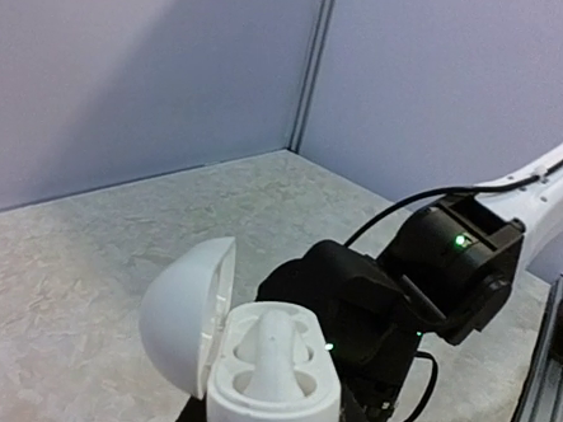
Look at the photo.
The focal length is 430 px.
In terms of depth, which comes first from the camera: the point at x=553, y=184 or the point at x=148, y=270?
point at x=553, y=184

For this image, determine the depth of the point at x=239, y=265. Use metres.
0.608

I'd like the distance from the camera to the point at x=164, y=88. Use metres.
0.741

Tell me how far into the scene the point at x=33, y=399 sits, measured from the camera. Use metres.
0.334

